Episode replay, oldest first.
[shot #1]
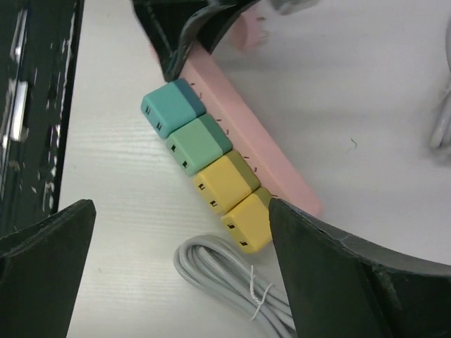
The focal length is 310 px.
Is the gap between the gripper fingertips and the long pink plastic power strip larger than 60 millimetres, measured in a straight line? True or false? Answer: True
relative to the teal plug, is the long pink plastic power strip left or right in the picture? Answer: Right
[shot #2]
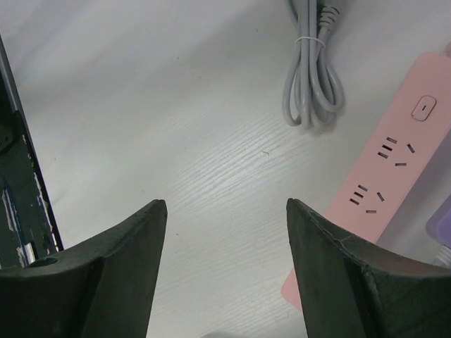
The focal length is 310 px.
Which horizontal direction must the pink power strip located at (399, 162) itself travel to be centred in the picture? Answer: Left
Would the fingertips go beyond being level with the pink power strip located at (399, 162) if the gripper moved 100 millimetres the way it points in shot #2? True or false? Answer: True
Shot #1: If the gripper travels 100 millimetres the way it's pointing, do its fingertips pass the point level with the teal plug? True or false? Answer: False
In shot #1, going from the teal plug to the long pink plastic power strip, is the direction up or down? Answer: Down
